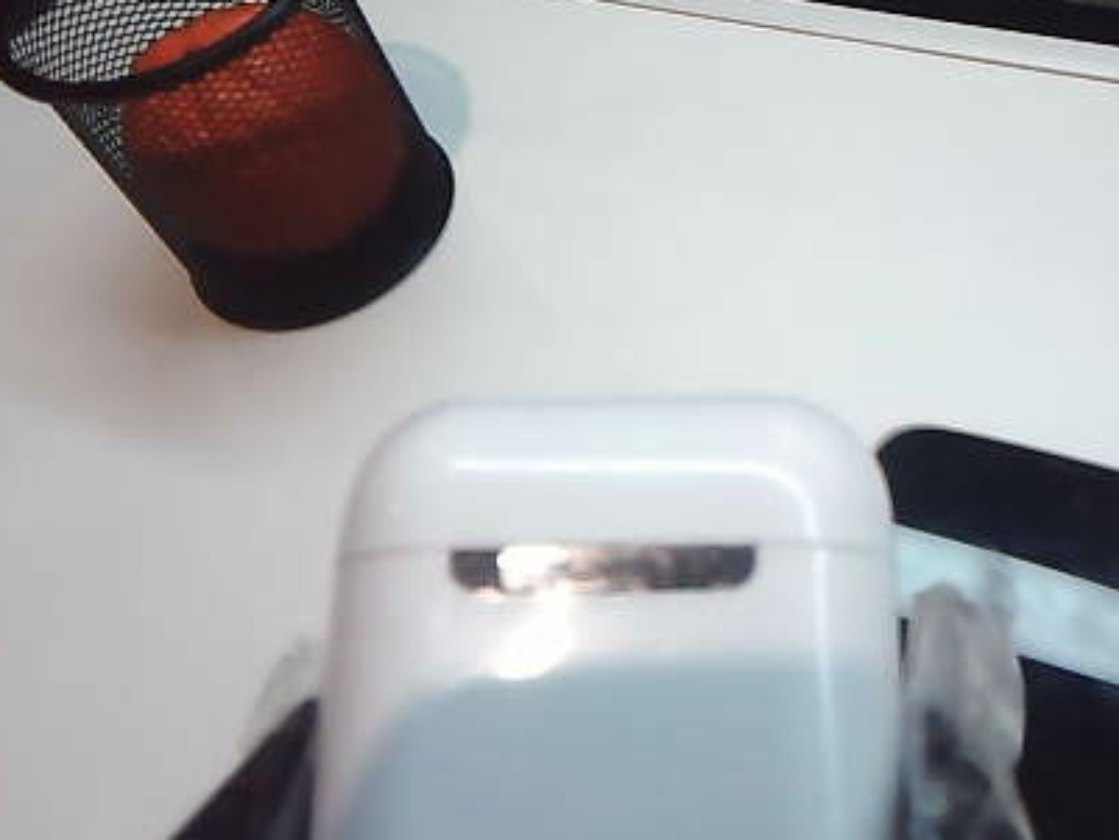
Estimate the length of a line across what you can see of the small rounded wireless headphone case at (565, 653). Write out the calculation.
Real size ≈ 4.2 cm
Opposite edges: (327, 653), (897, 653)
Size in pixels = 897 − 327 = 570 px
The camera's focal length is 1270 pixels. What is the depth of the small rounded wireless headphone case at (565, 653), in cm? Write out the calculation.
Distance = focal length × real size / size in pixels = 1270 × 4.2 / 570 = 9.4 cm
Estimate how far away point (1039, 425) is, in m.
0.303
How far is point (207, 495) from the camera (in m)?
0.335
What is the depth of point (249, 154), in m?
0.326
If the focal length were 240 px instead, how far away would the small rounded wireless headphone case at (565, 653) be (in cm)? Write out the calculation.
Distance = focal length × real size / size in pixels = 240 × 4.2 / 570 = 1.8 cm
